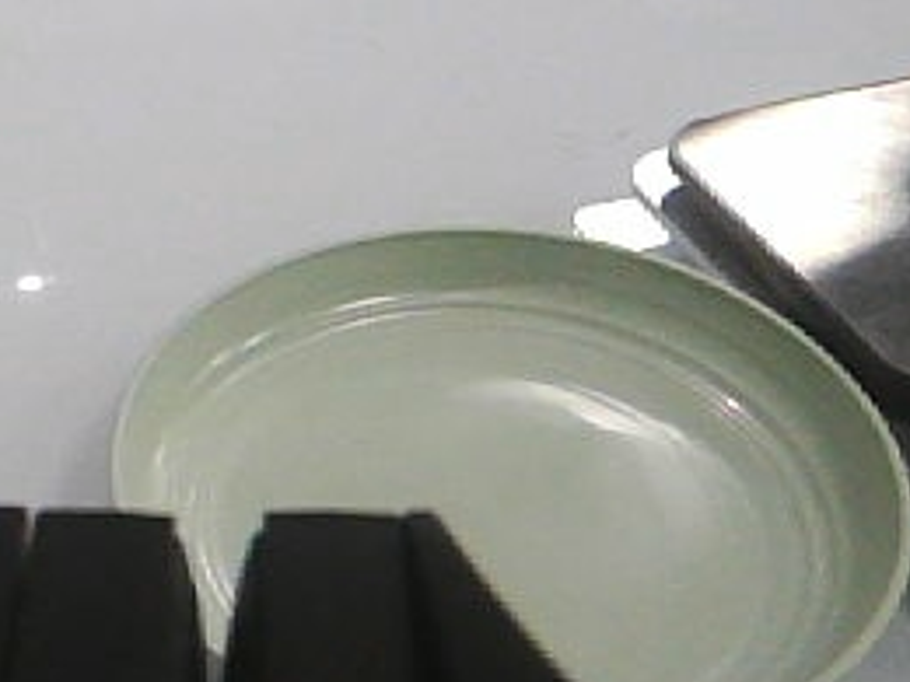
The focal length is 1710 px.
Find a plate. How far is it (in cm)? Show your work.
Pixel: (656, 470)
Edges: (134, 381), (907, 565)
Size in pixels = sqrt((907 - 134)^2 + (565 - 381)^2) = 795 px
Actual size ≈ 19.7 cm
Depth = focal length * actual size / size in pixels = 1710 * 19.7 / 795 = 42.4 cm
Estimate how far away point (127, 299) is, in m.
0.544
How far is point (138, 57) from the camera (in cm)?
68.0
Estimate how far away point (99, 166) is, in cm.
61.3
